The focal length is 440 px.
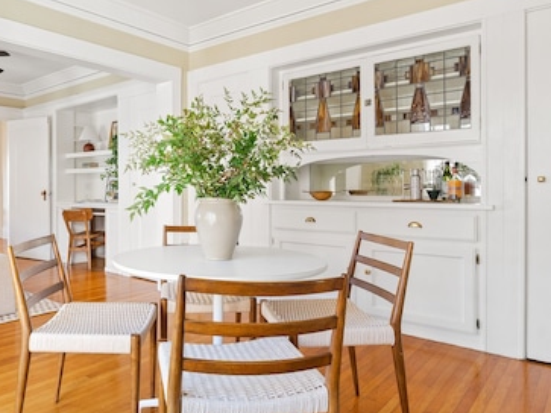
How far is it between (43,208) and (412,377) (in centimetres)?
529

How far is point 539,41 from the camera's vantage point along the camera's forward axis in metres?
2.92

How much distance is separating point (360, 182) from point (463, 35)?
1.38 meters

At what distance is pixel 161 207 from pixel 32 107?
343cm

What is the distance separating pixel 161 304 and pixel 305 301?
0.74 meters

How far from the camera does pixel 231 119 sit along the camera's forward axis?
197cm

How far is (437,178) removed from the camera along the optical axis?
371 centimetres

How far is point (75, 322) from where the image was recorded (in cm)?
178

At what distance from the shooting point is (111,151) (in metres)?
5.32

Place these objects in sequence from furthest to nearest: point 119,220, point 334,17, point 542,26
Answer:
point 119,220 → point 334,17 → point 542,26

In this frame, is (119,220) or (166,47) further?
(119,220)

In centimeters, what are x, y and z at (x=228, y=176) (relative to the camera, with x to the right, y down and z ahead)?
(-22, -13, 192)

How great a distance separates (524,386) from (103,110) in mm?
5657

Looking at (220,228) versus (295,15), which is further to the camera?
(295,15)

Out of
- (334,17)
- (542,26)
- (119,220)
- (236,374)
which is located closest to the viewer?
(236,374)

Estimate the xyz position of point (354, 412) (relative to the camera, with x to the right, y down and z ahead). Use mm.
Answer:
(346, 961, 2210)

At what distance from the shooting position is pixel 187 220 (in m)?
4.44

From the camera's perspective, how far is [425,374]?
108 inches

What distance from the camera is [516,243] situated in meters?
3.03

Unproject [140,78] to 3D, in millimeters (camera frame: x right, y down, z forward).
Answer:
(-1292, -1223, 3989)

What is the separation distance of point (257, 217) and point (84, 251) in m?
3.05

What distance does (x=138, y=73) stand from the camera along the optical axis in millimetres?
3866
